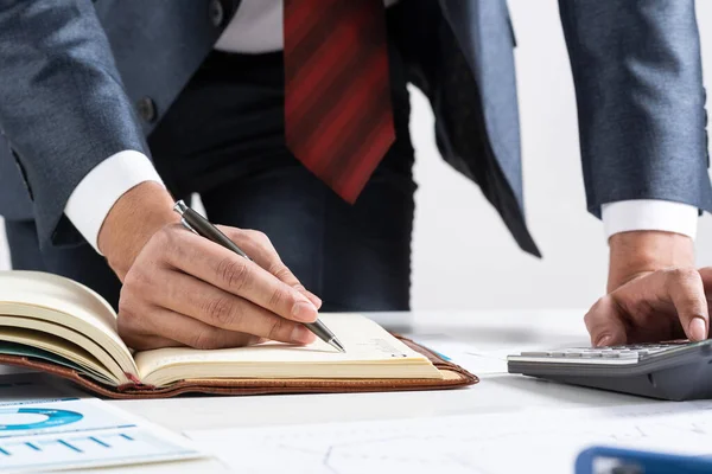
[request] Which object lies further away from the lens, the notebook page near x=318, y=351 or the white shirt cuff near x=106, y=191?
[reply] the white shirt cuff
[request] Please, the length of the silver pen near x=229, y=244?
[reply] 5.5 inches
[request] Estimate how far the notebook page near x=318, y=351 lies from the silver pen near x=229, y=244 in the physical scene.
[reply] 3.8 inches
